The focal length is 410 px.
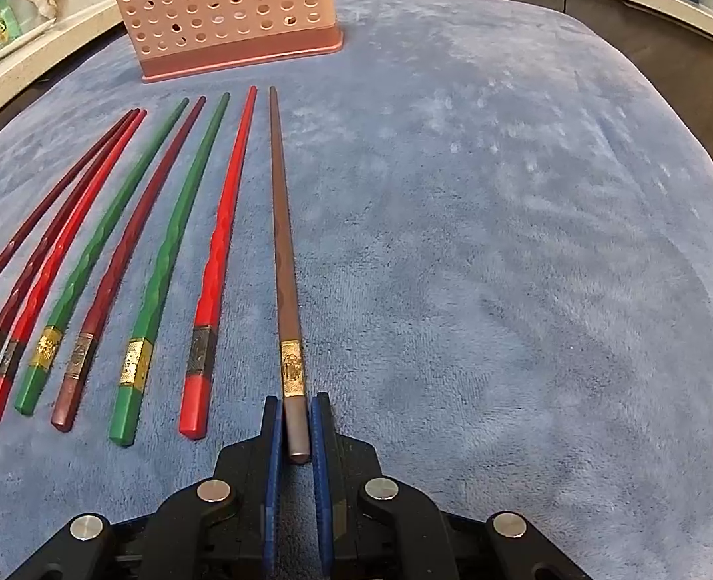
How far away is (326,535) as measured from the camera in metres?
0.067

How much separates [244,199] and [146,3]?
23.8cm

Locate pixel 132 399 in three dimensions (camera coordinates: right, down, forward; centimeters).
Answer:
(-7.5, 3.7, 12.1)

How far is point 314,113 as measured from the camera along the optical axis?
23.2 cm

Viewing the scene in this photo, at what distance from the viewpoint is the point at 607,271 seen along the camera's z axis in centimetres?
14.9

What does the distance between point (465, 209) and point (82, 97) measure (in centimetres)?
39.1

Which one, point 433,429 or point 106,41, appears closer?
point 433,429

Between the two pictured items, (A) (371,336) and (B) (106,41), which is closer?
(A) (371,336)

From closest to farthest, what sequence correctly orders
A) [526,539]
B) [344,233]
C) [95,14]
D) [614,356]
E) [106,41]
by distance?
[526,539] → [614,356] → [344,233] → [95,14] → [106,41]

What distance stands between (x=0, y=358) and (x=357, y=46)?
0.335m

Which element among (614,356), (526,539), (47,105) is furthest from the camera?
(47,105)

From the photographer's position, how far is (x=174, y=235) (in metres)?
0.168

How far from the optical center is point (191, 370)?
129mm

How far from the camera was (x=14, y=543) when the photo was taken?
0.087 metres

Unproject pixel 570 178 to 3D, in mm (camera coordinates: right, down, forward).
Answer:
(110, -56, 184)

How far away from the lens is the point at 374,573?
0.063m

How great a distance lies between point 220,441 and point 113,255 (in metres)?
0.105

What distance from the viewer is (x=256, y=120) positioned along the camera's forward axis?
23.3cm

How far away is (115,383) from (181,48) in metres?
0.296

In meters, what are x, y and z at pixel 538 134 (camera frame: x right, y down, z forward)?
(0.107, -0.089, 0.209)

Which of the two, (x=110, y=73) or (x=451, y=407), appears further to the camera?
(x=110, y=73)

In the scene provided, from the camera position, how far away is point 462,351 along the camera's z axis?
132 mm

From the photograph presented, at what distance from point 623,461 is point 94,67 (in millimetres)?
611
